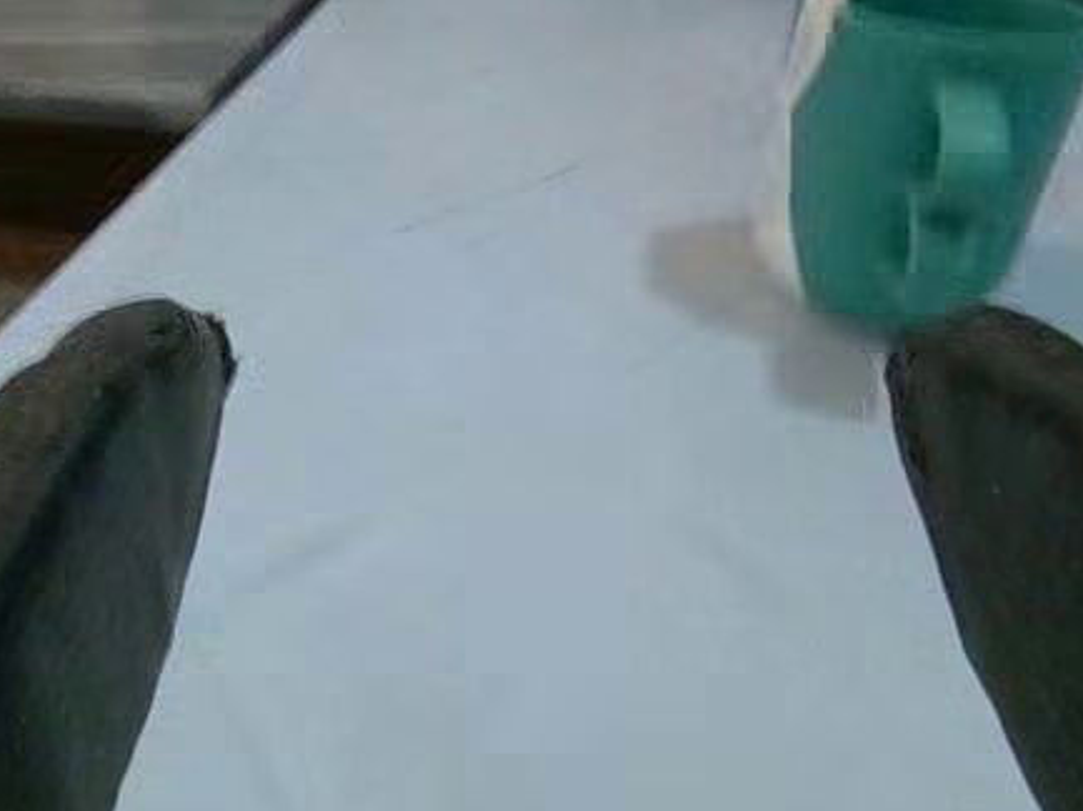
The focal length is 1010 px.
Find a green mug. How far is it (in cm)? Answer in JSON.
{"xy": [931, 138], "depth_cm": 25.7}
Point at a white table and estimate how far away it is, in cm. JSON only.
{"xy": [491, 466], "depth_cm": 25.6}
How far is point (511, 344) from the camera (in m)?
0.303
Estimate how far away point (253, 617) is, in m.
0.213
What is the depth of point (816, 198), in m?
0.286
